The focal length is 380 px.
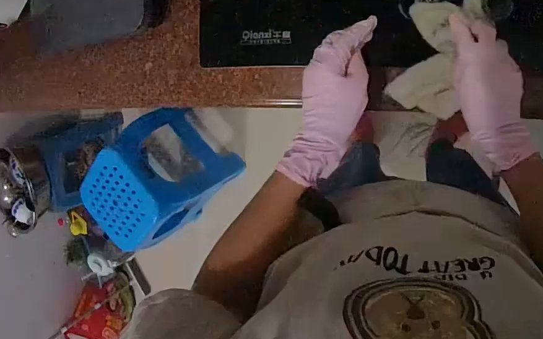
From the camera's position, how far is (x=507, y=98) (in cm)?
38.4

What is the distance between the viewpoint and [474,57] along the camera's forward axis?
399 mm

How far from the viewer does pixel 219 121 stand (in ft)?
4.917

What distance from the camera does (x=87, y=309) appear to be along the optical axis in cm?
165.4

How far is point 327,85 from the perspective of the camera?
0.419m

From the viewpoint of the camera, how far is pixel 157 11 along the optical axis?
1.904 ft

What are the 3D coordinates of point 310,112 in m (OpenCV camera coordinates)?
(0.044, -0.064, 0.426)

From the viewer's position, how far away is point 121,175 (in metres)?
1.105

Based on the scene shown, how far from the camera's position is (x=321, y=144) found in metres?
0.417

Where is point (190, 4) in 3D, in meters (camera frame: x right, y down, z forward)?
(-0.139, -0.256, 0.561)

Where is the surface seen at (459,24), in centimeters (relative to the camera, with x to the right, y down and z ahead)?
(22.8, -18.3, 40.9)

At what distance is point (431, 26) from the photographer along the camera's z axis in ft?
1.425
